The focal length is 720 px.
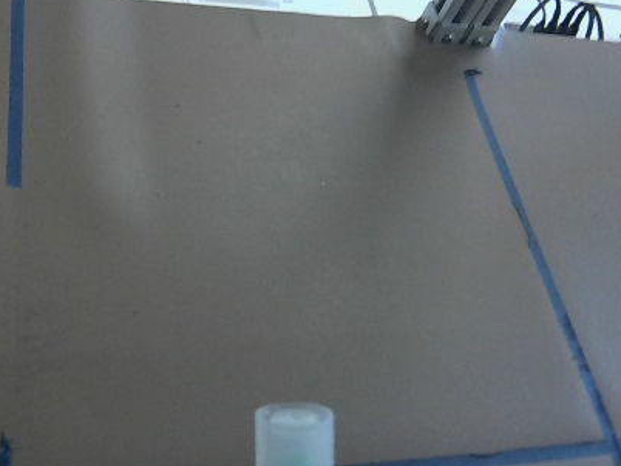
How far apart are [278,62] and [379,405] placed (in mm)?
301

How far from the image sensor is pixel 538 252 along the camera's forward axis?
1.941 ft

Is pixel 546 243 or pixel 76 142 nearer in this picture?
pixel 76 142

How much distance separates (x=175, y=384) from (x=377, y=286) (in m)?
0.166

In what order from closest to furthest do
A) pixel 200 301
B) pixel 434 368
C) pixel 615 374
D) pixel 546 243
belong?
pixel 200 301 < pixel 434 368 < pixel 615 374 < pixel 546 243

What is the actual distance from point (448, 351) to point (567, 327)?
0.107 metres

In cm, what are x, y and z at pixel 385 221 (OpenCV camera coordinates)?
(5.7, -0.9, 55.9)

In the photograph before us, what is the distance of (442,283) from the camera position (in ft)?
1.788

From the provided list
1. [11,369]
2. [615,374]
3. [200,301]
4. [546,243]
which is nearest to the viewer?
[11,369]

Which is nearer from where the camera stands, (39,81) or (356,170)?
(39,81)

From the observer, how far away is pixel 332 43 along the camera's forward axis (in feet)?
2.119

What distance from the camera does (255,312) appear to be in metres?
0.482

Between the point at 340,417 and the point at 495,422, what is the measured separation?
0.362 ft

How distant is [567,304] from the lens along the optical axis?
0.573 metres

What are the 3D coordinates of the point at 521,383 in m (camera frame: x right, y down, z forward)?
(0.146, 0.105, 0.520)

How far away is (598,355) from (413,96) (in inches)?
10.22

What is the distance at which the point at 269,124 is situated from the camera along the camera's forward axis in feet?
1.882

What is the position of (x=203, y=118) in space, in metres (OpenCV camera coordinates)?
(-0.084, -0.090, 0.555)

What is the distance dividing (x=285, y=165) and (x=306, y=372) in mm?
167

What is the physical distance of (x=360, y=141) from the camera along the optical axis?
595mm

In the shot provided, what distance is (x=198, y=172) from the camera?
1.729 ft

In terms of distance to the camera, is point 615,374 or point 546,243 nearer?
point 615,374

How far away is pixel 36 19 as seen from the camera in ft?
1.814
